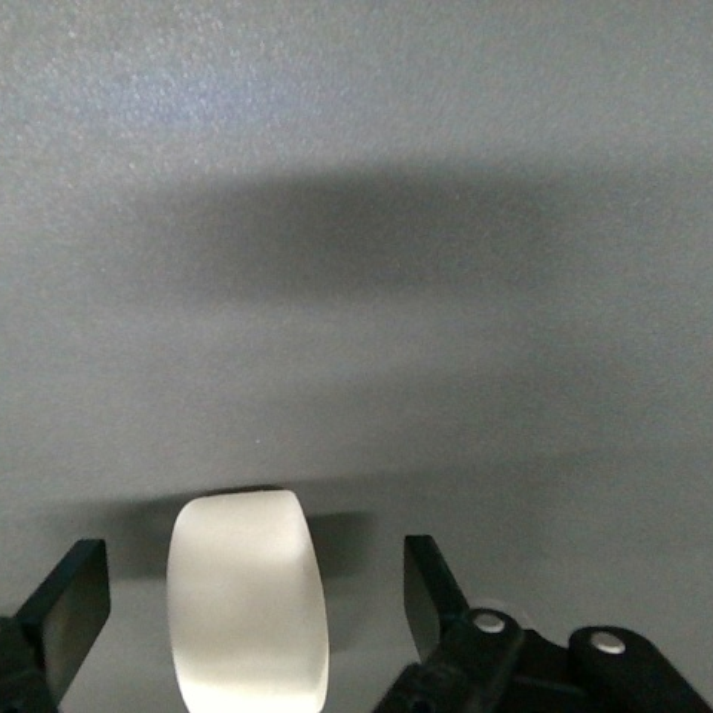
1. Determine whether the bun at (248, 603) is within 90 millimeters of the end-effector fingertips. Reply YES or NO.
YES
